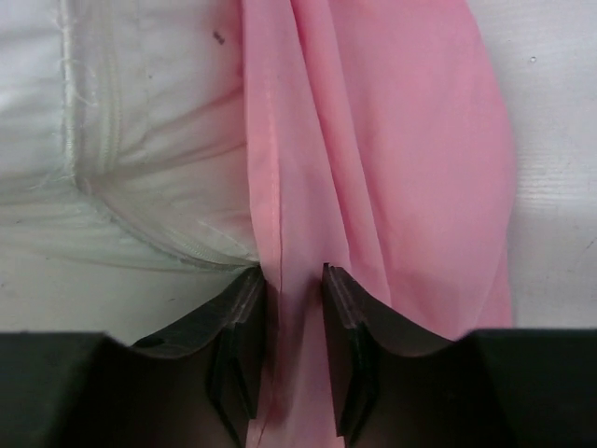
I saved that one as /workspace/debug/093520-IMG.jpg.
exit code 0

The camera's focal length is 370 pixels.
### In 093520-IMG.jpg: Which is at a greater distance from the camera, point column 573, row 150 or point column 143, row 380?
point column 573, row 150

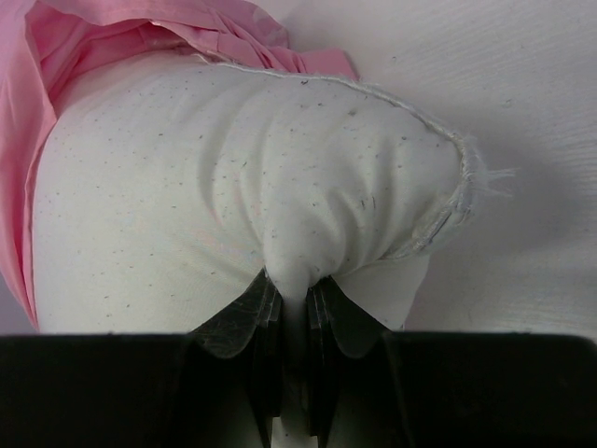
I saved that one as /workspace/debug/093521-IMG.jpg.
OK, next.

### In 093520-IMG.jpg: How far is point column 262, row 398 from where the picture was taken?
12.5 cm

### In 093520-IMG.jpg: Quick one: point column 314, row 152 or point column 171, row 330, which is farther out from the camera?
point column 314, row 152

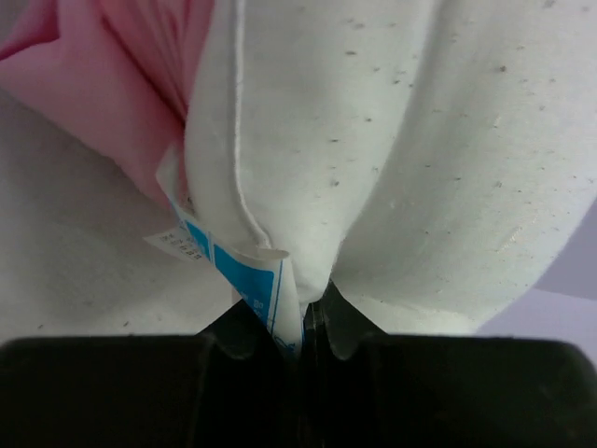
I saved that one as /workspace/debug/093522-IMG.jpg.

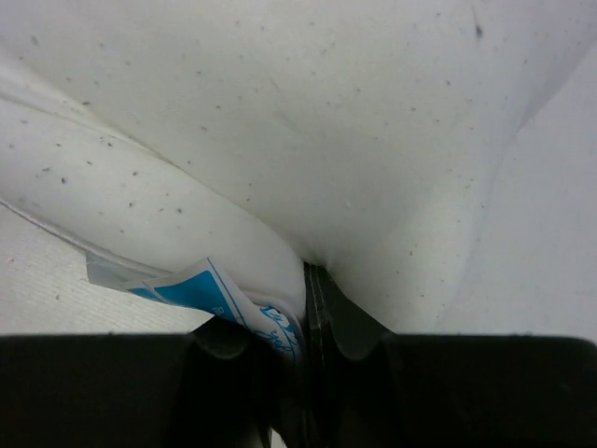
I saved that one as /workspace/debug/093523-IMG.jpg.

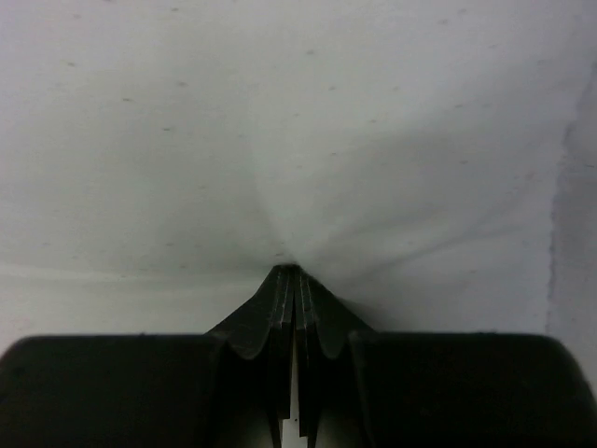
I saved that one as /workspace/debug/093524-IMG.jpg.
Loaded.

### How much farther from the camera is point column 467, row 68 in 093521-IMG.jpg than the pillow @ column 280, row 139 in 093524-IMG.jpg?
8.6 cm

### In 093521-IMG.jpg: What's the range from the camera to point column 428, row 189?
12.9 cm

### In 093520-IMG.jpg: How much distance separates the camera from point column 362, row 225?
17.4 cm

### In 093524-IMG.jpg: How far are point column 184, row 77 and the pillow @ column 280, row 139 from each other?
3.7 cm

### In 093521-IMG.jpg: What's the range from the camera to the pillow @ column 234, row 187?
14.3 cm

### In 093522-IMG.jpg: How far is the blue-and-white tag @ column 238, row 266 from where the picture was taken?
8.1 cm

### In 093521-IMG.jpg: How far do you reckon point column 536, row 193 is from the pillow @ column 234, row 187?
16.0 cm

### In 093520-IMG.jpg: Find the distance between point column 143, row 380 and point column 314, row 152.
12.2 cm

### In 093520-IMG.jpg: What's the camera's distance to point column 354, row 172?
17.2 cm

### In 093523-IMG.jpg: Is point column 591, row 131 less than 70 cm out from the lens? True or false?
true

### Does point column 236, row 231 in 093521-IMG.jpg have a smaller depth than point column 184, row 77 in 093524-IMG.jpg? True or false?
false

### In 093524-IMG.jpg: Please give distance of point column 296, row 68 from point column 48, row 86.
8.3 cm

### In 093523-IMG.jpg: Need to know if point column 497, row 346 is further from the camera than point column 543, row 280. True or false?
false

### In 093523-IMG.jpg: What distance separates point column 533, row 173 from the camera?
30.8 cm

